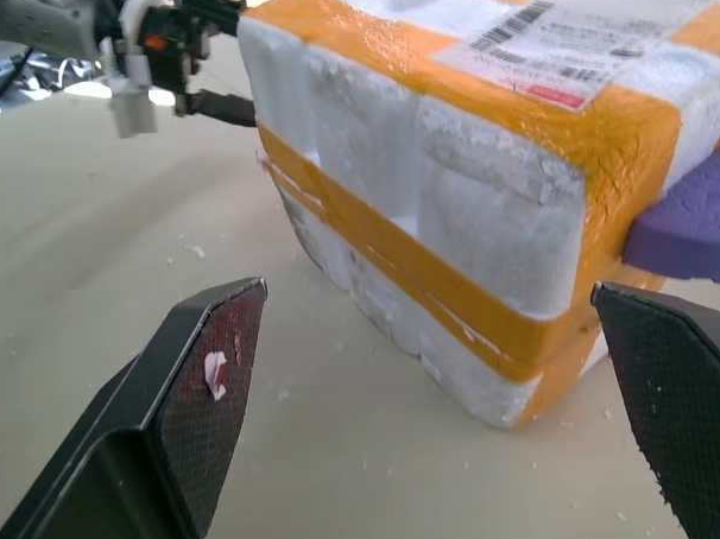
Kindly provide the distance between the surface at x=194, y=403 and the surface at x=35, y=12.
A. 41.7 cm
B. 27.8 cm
A
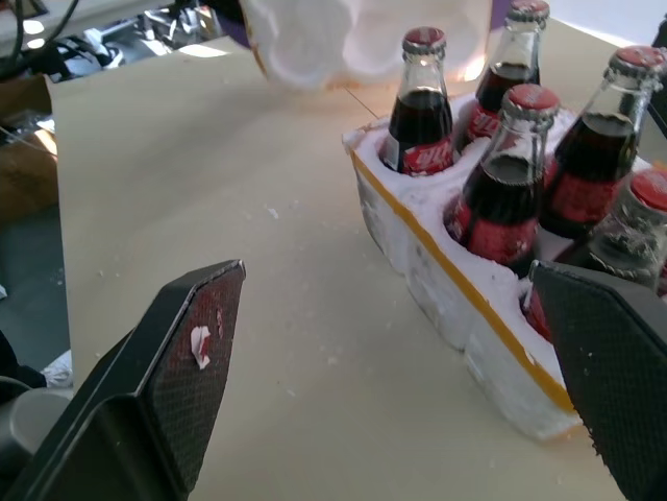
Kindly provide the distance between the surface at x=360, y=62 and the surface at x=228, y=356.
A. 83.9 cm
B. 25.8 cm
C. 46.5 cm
C
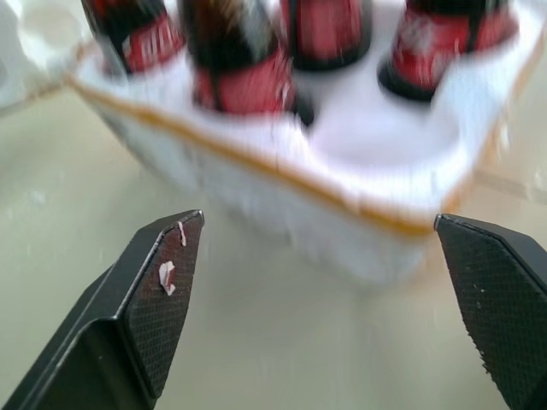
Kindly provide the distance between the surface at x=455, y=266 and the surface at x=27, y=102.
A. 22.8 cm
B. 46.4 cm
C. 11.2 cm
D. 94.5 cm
B
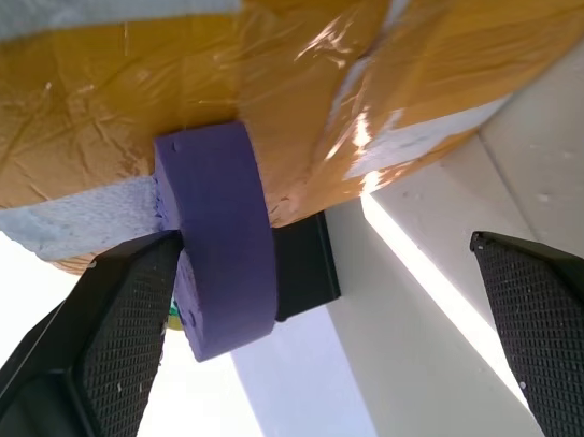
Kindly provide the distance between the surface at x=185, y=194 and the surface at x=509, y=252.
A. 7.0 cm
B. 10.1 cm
A
